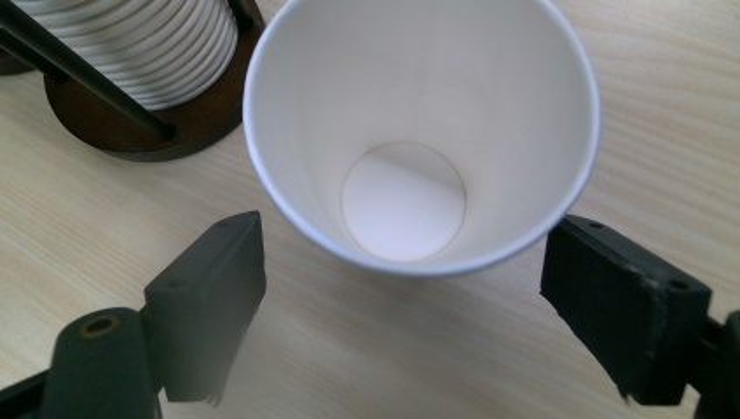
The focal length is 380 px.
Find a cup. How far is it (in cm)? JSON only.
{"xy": [423, 117], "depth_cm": 14.9}
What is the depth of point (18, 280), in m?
0.167
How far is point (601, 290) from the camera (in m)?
0.077
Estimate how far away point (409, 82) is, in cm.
13.0
